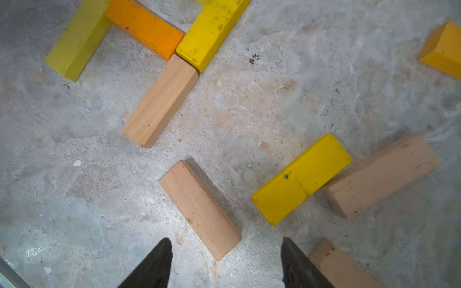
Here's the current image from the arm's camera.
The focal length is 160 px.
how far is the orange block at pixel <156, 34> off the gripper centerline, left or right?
Left: 72 mm

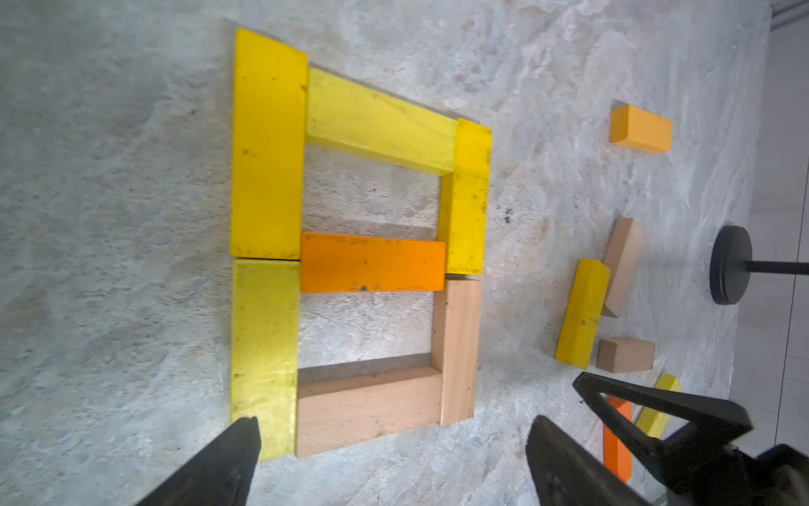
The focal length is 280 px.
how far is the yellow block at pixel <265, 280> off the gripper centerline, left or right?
Left: 57 mm

